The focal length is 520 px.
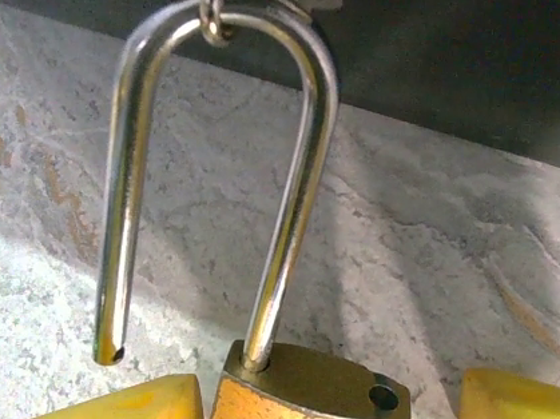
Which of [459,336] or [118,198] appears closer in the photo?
[118,198]

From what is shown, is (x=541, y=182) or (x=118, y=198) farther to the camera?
(x=541, y=182)

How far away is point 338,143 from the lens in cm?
10.4

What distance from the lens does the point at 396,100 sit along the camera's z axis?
0.091m

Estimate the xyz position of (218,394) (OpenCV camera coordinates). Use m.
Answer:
(-0.009, 0.028, 0.081)

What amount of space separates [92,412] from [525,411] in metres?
0.062

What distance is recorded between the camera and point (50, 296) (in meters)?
0.120

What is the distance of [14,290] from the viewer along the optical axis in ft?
0.404

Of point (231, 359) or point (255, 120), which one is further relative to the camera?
point (255, 120)

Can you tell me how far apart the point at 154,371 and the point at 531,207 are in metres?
0.082

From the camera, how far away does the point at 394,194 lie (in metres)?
0.100

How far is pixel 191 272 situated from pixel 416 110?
5.6 cm

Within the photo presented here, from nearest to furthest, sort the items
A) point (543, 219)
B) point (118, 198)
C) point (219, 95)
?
1. point (118, 198)
2. point (543, 219)
3. point (219, 95)

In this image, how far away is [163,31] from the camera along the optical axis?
0.060 m

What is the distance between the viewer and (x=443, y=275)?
9.6cm

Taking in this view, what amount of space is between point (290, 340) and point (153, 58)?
0.063 m

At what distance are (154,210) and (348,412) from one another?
0.061m

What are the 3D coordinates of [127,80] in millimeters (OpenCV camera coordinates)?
(-18, -15, 63)

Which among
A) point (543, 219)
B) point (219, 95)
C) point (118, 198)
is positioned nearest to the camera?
point (118, 198)

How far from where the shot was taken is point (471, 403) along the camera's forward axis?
0.086 m

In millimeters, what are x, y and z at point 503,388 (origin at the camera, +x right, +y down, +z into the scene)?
(35, 28, 79)

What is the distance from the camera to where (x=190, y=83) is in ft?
0.378

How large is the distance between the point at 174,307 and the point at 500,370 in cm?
6.5
